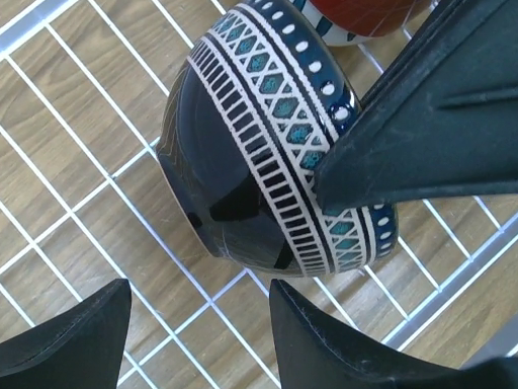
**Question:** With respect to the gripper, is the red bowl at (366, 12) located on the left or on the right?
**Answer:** right

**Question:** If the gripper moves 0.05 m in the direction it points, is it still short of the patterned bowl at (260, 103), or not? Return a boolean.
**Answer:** false

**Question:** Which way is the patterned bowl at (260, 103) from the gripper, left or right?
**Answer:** right

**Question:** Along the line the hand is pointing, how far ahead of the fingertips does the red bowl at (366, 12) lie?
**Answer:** about 123 mm

